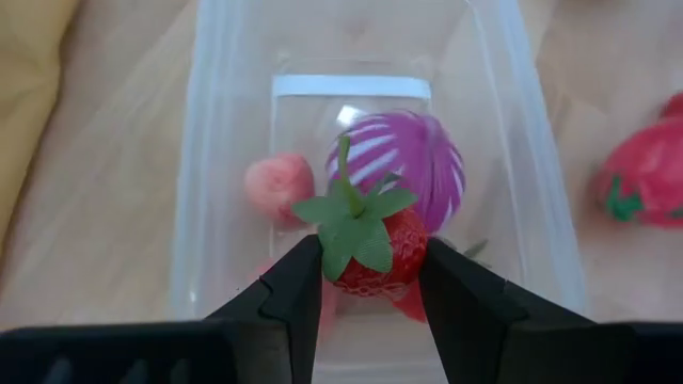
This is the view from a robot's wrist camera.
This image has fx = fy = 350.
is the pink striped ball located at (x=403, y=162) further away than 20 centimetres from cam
nope
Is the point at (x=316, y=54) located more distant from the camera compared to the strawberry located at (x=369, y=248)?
yep
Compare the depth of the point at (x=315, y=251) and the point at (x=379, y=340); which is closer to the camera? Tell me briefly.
Closer: the point at (x=315, y=251)
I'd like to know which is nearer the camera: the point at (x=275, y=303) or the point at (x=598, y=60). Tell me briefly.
The point at (x=275, y=303).
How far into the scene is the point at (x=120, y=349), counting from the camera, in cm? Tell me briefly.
Roughly 3.5 centimetres.
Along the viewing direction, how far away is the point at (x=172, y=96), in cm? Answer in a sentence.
It's about 17.1 centimetres away.
